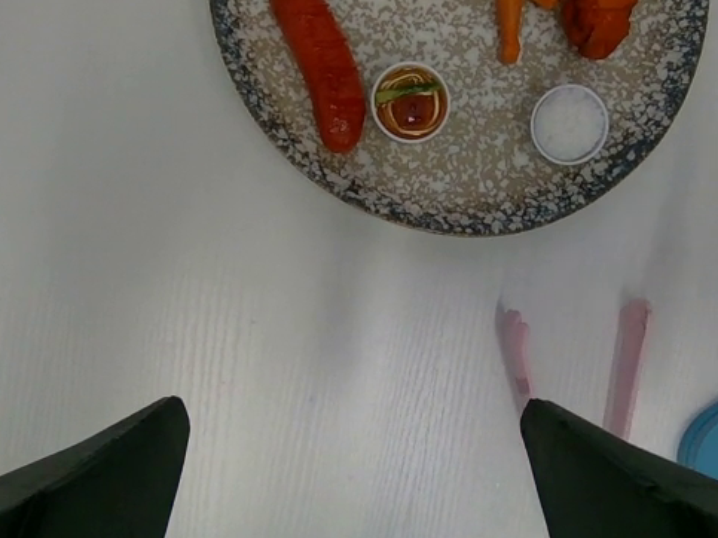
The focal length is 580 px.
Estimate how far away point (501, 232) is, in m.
0.323
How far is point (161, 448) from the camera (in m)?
0.129
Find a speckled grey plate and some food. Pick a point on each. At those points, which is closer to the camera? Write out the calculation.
Speckled grey plate: at (477, 180), depth ≈ 33.2 cm
Food: at (315, 39), depth ≈ 29.5 cm
Depths: 29.5 < 33.2
Answer: food
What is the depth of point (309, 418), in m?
0.346
